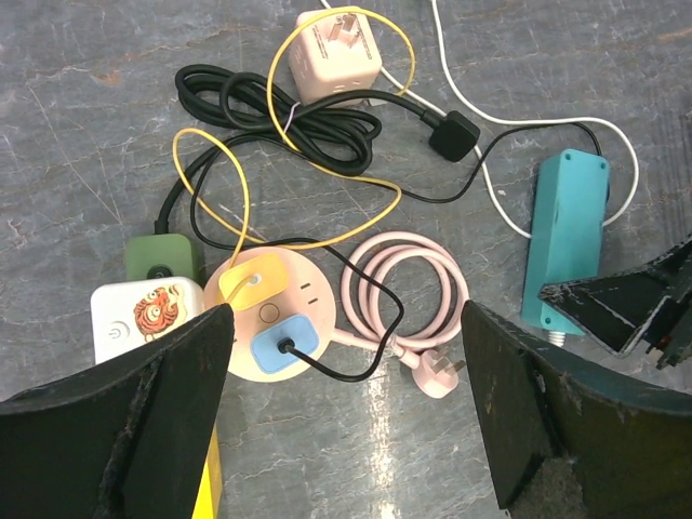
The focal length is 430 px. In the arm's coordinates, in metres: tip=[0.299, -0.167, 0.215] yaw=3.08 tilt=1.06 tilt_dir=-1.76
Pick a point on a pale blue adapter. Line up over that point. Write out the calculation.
Pale blue adapter: pixel (573, 177)
Going straight down, the gripper lands at: (308, 323)
Gap right in the image ≈ 0.238 m
Gap up in the image ≈ 0.128 m
Image right, in the arm's axes = (cos(yaw), sin(yaw)) = (cos(3.08), sin(3.08)) = (-0.998, 0.062)
Image up, in the arm's axes = (-sin(yaw), cos(yaw)) = (-0.062, -0.998)
Move = gap right · image right + gap up · image up = 0.238 · (-0.998, 0.062) + 0.128 · (-0.062, -0.998) = (-0.245, -0.113) m
Target = tip + move = (0.299, -0.167) + (-0.245, -0.113) = (0.054, -0.280) m
Distance to move = √((-0.245)² + (-0.113)²) = 0.270 m
Lined up to begin with (within 0.02 m)? 0.270 ≥ 0.02, so no
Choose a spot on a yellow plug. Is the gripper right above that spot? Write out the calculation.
Yellow plug: pixel (265, 270)
Going straight down, the gripper lands at: (308, 323)
Gap right in the image ≈ -0.028 m
Gap up in the image ≈ 0.034 m
Image right, in the arm's axes = (cos(yaw), sin(yaw)) = (cos(3.08), sin(3.08)) = (-0.998, 0.062)
Image up, in the arm's axes = (-sin(yaw), cos(yaw)) = (-0.062, -0.998)
Move = gap right · image right + gap up · image up = -0.028 · (-0.998, 0.062) + 0.034 · (-0.062, -0.998) = (0.026, -0.036) m
Target = tip + move = (0.299, -0.167) + (0.026, -0.036) = (0.325, -0.203) m
Distance to move = √(0.026² + (-0.036)²) = 0.044 m
Lined up (within 0.02 m)? 0.044 ≥ 0.02, so no
